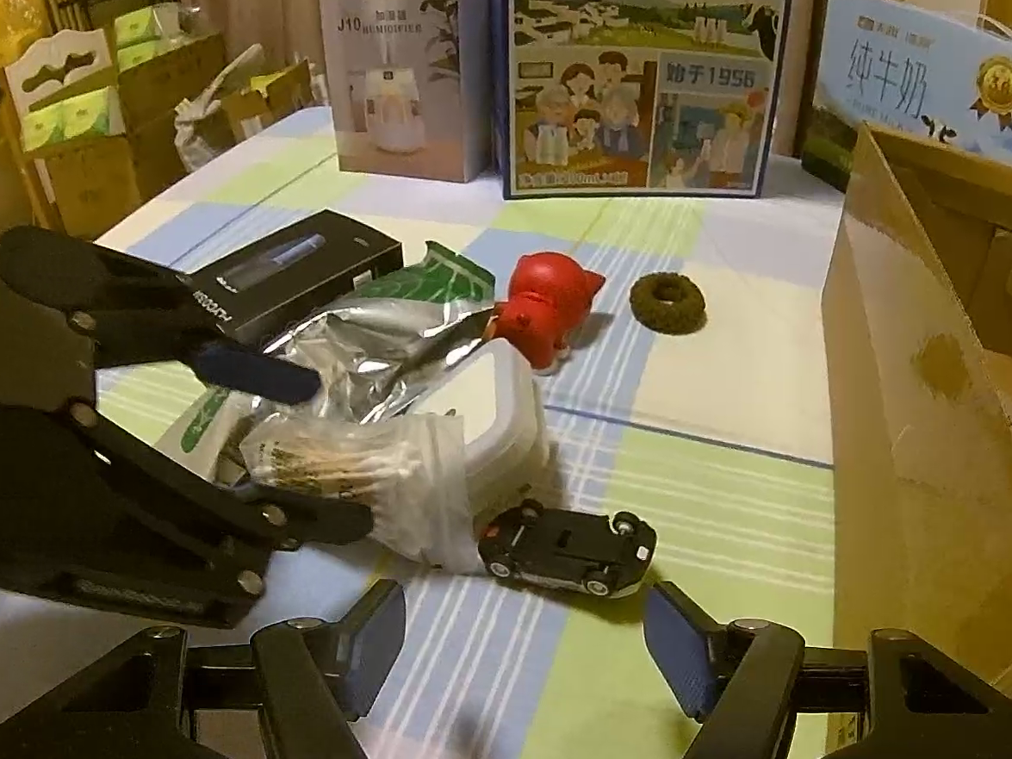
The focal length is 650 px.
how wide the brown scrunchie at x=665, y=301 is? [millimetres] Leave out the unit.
43
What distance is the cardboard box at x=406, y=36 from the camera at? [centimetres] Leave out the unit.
43.0
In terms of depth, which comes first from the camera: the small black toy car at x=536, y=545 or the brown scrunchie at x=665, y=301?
small black toy car
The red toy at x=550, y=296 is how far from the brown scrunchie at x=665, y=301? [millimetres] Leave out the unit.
88
